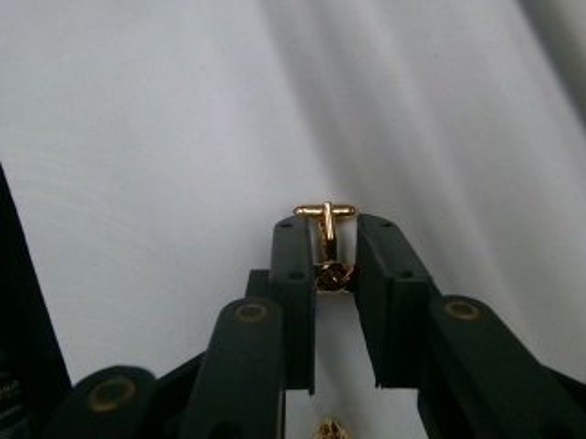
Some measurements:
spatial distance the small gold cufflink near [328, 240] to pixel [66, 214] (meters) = 0.078
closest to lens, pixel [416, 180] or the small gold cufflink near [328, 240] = small gold cufflink near [328, 240]
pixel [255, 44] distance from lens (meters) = 0.120
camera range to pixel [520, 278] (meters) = 0.110
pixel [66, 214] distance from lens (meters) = 0.116
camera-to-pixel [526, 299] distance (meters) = 0.109
